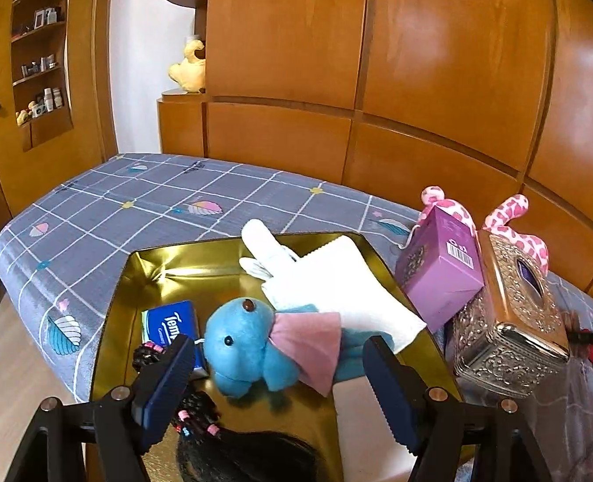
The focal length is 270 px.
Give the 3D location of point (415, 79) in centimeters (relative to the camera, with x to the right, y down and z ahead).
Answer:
(24.2, -32.8, 43.1)

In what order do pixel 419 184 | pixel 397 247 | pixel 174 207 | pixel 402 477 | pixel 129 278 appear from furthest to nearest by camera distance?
pixel 419 184 > pixel 174 207 > pixel 397 247 > pixel 129 278 > pixel 402 477

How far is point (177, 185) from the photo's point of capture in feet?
1.792

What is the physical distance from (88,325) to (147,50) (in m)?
1.632

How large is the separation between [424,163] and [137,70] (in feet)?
5.462

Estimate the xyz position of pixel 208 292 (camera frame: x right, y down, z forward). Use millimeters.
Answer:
(-105, 61, 305)

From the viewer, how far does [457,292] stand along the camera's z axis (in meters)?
0.236

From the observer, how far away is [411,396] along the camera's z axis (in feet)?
0.224

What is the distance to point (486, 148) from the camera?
426 mm

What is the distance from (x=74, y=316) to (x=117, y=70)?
1.815 m

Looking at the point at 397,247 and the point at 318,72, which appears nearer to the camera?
the point at 397,247

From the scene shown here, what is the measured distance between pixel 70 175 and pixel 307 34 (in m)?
1.751

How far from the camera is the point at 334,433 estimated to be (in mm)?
186

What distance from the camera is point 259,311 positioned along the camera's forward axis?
197 millimetres

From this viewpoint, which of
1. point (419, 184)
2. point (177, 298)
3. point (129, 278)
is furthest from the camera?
point (419, 184)

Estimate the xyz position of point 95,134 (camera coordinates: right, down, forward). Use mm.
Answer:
(-1362, -779, 1378)

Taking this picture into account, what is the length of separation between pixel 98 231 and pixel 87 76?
5.370ft

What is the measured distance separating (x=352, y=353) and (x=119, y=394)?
0.581 ft

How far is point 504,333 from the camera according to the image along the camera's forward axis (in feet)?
0.558

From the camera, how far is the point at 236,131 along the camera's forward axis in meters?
0.657

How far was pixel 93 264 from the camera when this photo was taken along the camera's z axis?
12.70 inches

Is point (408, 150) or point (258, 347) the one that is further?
point (408, 150)

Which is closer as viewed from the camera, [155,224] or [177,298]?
[177,298]
